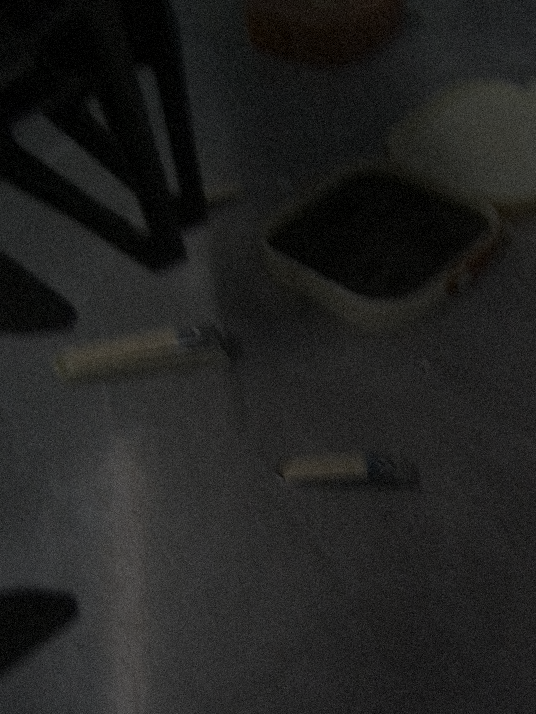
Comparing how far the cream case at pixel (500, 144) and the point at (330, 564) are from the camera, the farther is the cream case at pixel (500, 144).
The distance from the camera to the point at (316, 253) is 29 cm.
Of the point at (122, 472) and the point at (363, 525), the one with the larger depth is the point at (122, 472).
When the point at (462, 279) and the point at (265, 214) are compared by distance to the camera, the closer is the point at (462, 279).
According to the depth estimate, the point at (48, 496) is 23 cm from the camera.
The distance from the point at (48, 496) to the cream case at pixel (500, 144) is 34 cm.
